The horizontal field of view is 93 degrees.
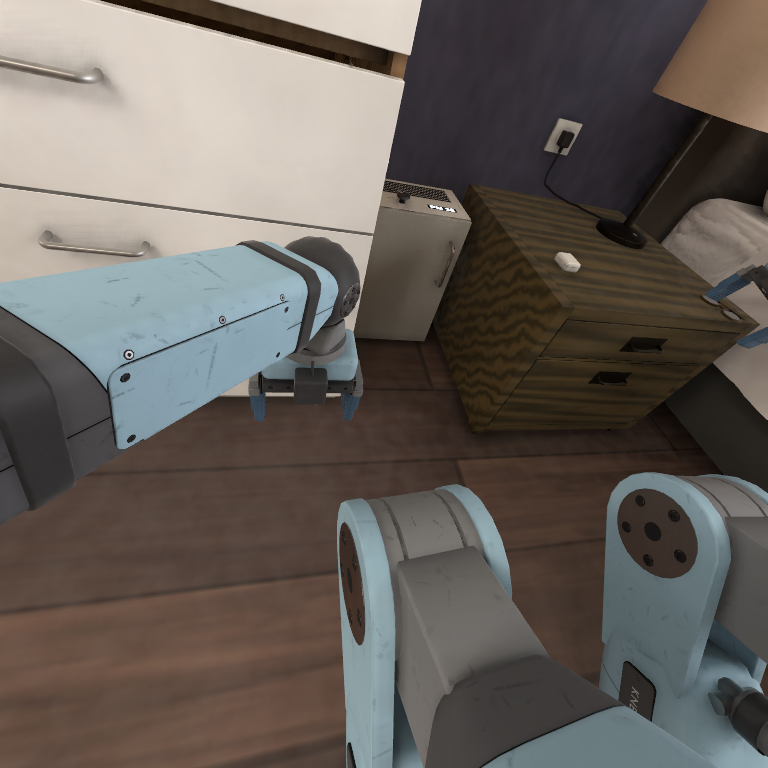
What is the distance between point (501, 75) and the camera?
95.6 centimetres

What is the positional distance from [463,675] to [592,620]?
75.2 centimetres

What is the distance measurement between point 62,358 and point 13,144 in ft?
1.726

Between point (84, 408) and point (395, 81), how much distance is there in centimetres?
50.4

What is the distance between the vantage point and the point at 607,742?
156 mm

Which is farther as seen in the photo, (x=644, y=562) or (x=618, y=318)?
(x=618, y=318)

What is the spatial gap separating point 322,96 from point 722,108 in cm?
80.3

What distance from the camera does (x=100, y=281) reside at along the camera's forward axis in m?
0.163

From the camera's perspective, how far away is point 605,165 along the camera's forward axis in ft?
3.883

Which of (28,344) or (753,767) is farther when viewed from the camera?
(753,767)

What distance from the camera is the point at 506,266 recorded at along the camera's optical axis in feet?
2.783

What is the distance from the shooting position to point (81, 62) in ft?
1.270

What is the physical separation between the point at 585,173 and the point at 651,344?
0.722 meters

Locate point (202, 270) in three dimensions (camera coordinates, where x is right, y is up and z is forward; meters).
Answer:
(-0.101, 0.063, 0.202)

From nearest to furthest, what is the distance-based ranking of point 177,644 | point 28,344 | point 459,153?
point 28,344, point 177,644, point 459,153

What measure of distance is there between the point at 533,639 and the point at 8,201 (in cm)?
74.6

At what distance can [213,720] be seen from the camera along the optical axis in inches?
21.27

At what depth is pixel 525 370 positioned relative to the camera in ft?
2.650

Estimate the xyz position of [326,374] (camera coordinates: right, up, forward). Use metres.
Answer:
(-0.057, 0.009, 0.361)

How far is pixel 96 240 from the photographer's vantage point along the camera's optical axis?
526 millimetres

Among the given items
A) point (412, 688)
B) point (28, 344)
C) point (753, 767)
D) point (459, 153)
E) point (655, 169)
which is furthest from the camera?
point (655, 169)

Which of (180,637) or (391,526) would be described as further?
(180,637)

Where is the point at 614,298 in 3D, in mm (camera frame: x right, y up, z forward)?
(473, 176, 744)
